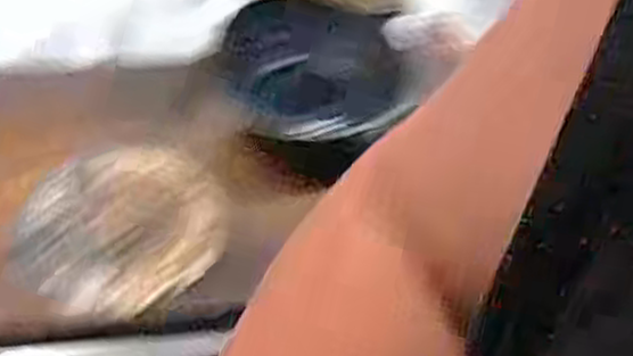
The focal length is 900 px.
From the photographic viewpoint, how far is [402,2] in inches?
42.04

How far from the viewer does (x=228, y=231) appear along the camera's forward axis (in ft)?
2.641

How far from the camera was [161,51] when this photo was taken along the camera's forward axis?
1225mm

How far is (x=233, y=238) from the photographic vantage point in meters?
0.801

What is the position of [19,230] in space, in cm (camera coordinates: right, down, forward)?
(-25.6, 4.5, 76.8)

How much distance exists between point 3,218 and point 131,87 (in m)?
0.222

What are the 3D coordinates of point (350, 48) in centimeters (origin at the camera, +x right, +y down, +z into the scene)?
(3.6, -13.8, 96.2)

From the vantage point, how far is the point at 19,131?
946 mm

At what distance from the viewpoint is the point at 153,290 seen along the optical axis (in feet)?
2.498

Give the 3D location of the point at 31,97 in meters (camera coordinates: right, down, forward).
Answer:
(-0.297, -0.084, 0.927)

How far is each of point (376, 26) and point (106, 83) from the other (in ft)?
0.989

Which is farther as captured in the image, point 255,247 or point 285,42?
point 285,42

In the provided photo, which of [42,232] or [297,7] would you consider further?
[297,7]

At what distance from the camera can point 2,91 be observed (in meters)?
0.915

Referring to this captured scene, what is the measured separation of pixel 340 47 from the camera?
955mm

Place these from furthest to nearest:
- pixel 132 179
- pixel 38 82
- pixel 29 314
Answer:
pixel 38 82 > pixel 132 179 > pixel 29 314

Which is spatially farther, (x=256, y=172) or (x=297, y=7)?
(x=297, y=7)

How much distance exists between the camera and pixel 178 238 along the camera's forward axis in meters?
0.790

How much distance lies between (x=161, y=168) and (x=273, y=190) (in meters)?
0.108

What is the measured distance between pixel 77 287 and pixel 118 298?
0.118ft

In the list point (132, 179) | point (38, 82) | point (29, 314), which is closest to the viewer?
point (29, 314)

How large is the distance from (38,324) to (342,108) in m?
0.367

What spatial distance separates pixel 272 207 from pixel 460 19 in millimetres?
362
